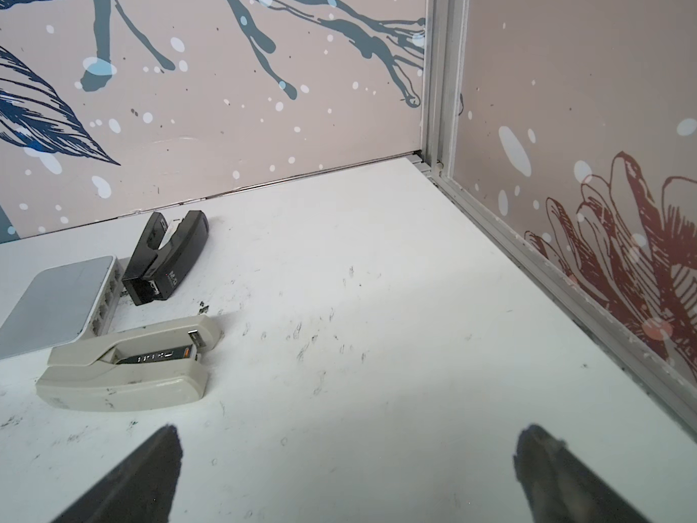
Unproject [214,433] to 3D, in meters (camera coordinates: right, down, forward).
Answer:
(-0.082, 0.098, 0.213)

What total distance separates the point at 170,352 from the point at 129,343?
1.17 inches

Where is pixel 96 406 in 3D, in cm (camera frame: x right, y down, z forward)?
(-16.0, 8.5, 21.9)

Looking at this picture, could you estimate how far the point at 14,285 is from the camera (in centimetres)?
33.4

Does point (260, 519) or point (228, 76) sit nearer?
point (260, 519)

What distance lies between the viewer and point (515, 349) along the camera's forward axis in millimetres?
240

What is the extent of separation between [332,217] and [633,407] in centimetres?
28.6

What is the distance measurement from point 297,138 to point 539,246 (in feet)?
1.086

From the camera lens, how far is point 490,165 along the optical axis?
42.5 centimetres

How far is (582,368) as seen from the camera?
226mm

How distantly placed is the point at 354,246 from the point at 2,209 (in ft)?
1.444

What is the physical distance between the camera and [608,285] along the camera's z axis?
307 mm

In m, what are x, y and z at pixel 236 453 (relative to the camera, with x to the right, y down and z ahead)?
(-0.065, 0.104, 0.203)

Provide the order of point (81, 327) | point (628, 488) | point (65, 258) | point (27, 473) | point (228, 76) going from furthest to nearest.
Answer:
point (228, 76), point (65, 258), point (81, 327), point (27, 473), point (628, 488)

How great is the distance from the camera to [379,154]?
514 millimetres

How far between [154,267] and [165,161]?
0.209 m

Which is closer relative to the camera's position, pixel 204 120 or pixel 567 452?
pixel 567 452

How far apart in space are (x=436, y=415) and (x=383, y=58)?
16.14 inches

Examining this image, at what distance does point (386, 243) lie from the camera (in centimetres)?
33.7

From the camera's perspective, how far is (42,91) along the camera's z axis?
371 millimetres

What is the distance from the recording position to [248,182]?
48.3 cm

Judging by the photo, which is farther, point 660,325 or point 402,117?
point 402,117

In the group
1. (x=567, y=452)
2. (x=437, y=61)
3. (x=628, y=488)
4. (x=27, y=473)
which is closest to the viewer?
(x=567, y=452)
